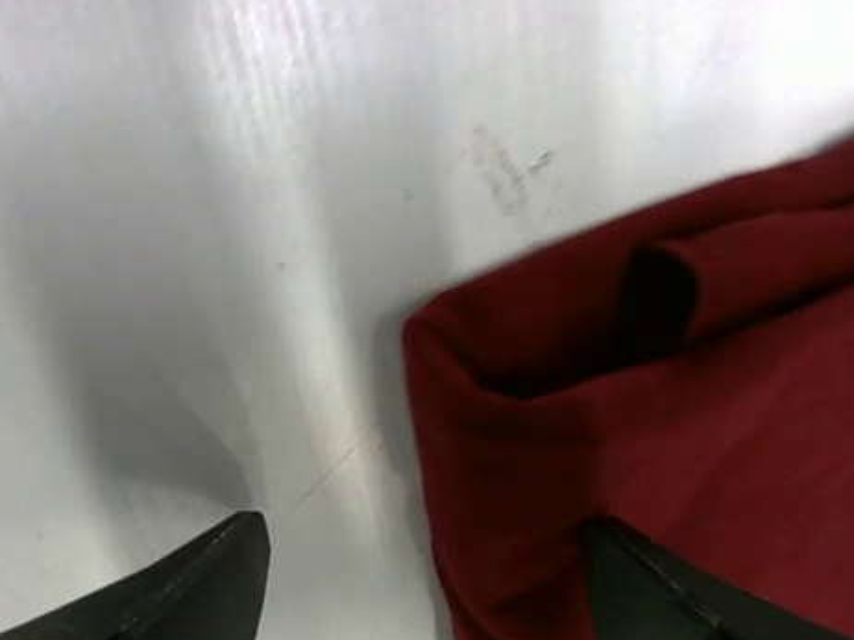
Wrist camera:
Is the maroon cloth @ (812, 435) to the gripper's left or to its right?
right
